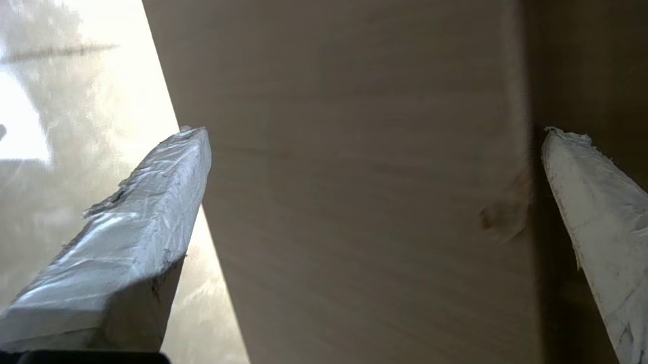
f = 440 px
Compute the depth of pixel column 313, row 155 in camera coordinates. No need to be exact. 8 in, roughly.
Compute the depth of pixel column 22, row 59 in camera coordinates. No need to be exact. 17 in, roughly.
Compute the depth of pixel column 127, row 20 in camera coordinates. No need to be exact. 19 in, roughly.
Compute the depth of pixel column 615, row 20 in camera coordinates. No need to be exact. 4 in, roughly.
